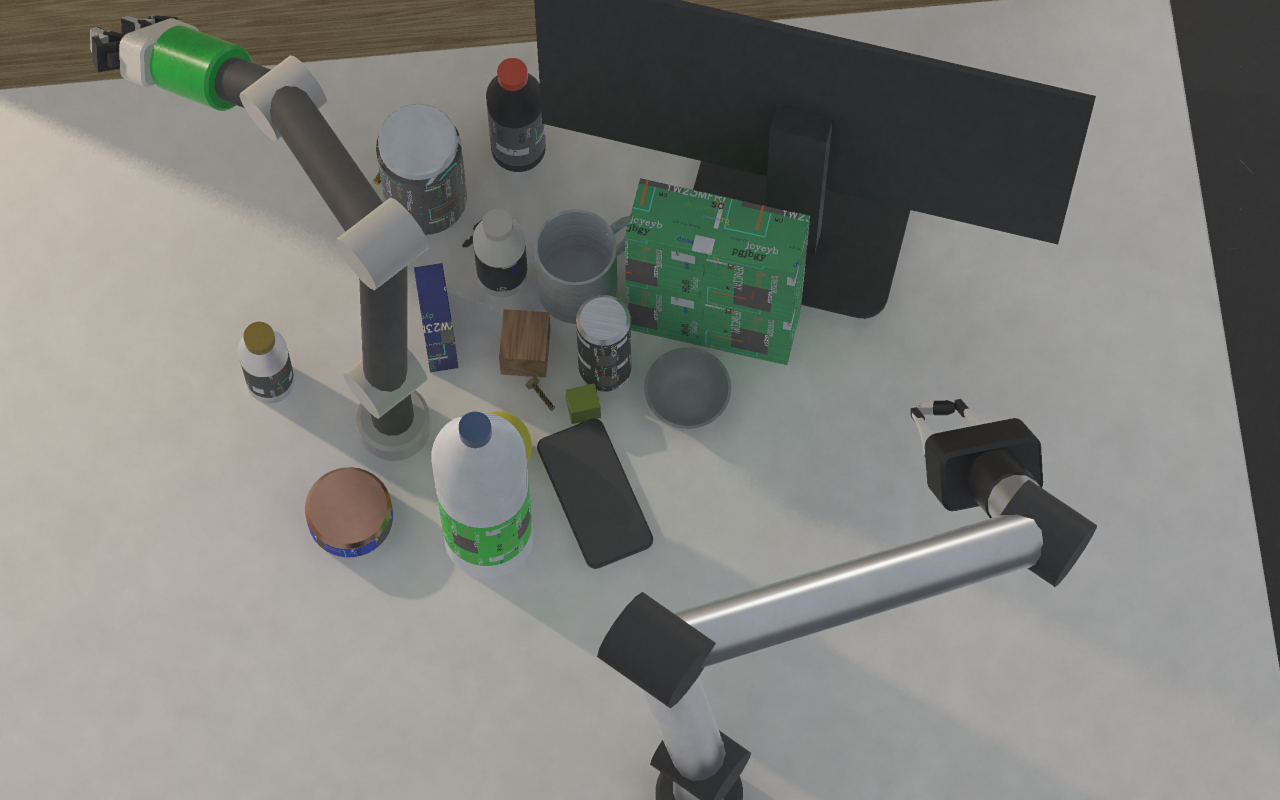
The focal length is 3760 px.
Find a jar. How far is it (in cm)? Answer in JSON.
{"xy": [423, 165], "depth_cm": 369.1}
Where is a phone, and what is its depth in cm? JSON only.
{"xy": [595, 493], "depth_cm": 371.6}
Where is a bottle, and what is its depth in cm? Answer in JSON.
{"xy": [515, 117], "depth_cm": 373.0}
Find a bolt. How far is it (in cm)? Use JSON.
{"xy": [537, 389], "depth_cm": 375.4}
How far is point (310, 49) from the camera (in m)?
4.237
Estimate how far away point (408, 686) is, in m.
3.655
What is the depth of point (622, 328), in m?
3.643
